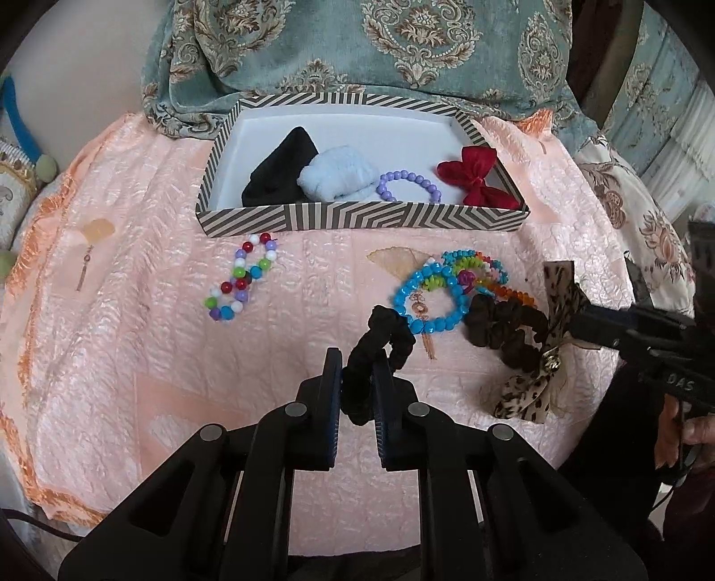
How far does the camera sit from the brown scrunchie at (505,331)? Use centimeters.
18.6 centimetres

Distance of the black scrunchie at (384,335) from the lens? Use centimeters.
11.5 centimetres

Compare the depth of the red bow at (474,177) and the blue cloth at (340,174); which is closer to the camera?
The blue cloth

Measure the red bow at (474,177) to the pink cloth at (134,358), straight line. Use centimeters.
37.5 centimetres

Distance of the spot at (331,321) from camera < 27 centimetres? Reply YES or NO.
YES

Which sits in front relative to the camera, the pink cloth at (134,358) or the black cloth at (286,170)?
The pink cloth

